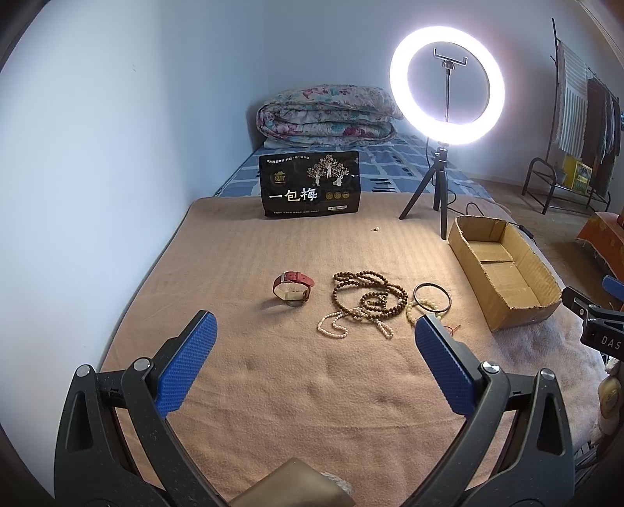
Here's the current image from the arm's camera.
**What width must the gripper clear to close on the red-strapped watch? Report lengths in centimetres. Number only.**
6.3

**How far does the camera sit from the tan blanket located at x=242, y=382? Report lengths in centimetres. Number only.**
26.6

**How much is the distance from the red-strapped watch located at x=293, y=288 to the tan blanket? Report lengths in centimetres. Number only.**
15.6

